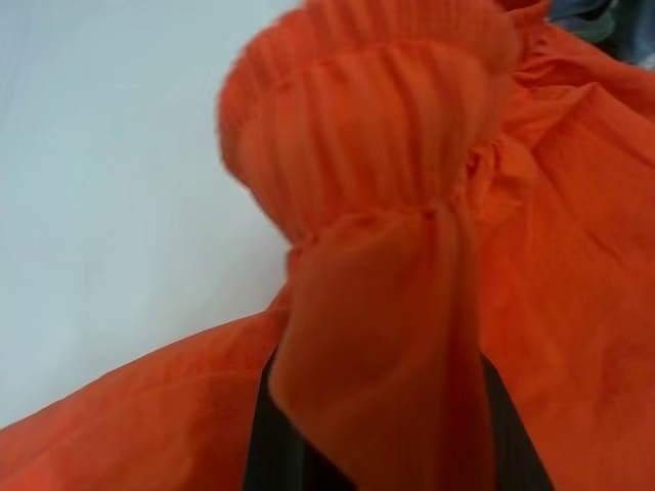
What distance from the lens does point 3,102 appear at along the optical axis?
0.33 m

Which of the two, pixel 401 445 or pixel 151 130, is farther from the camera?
pixel 151 130

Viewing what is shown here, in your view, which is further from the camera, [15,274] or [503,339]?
[15,274]

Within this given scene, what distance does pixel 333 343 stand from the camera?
7.3 centimetres

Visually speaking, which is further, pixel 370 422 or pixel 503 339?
pixel 503 339

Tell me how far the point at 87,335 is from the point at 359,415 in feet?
0.64

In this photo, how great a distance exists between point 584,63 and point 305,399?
0.469 ft

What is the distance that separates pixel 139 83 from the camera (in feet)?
1.01

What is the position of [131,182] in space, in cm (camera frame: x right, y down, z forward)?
(-12.5, -4.2, 25.5)

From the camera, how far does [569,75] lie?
0.445ft

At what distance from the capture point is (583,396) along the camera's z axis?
0.09 meters

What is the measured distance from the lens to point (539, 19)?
0.14 m

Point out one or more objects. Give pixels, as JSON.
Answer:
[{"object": "gathered waistband", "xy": [379, 152]}]

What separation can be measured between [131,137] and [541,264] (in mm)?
269

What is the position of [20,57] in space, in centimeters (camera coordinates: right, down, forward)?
(-28.3, -17.6, 36.6)

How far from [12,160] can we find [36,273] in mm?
115

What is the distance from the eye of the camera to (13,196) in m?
0.27

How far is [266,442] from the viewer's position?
0.199 feet
